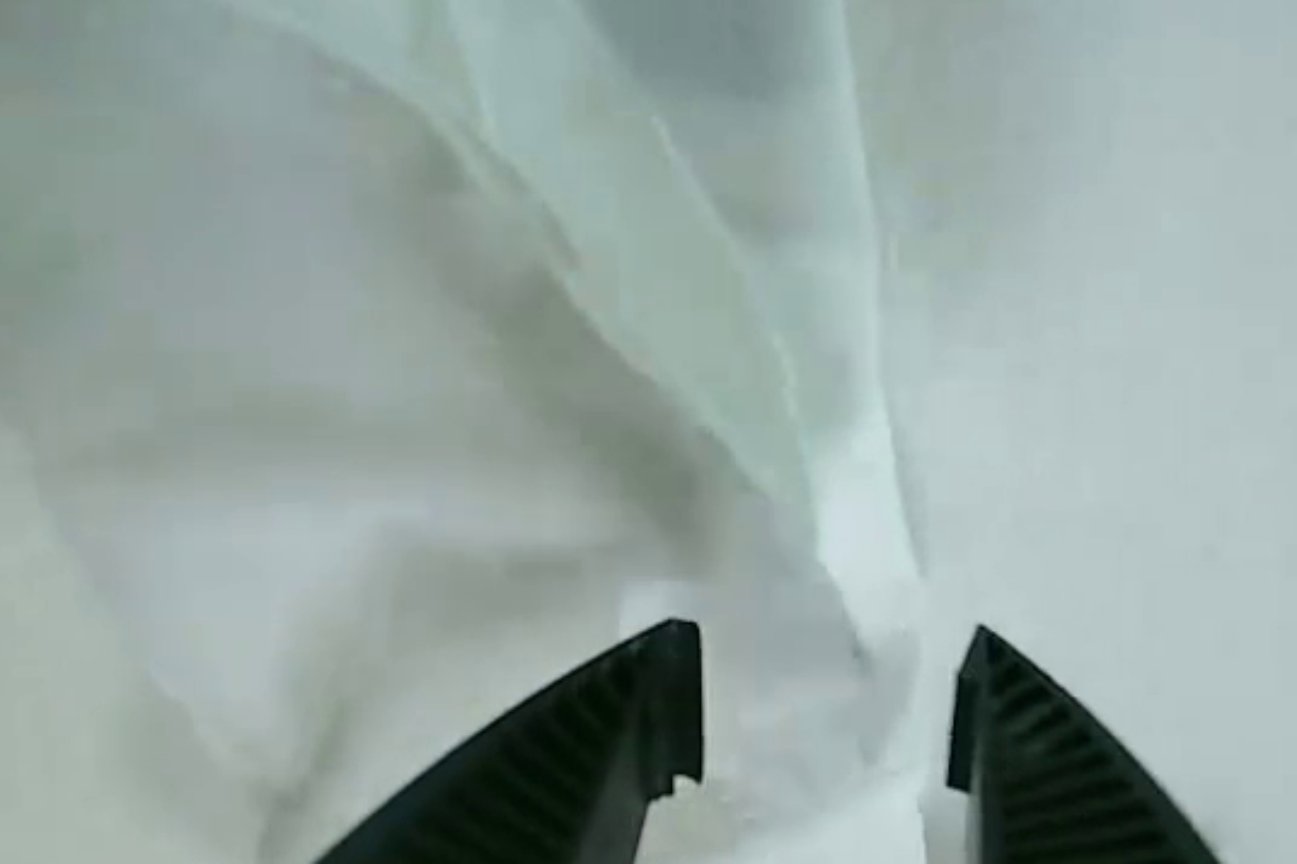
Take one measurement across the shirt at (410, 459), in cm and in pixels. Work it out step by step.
Real span ≈ 12.2 cm
Edge pixels: (27, 459), (896, 459)
Span in the image = 896 − 27 = 869 px
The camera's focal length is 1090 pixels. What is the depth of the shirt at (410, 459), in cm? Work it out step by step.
Depth = focal length × real span ÷ span in the image = 1090 × 12.2 ÷ 869 = 15.3 cm
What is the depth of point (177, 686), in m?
0.163
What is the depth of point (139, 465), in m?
0.151
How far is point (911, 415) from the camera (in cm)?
16.7
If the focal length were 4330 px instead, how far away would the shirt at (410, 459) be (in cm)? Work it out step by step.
Depth = focal length × real span ÷ span in the image = 4330 × 12.2 ÷ 869 = 60.8 cm
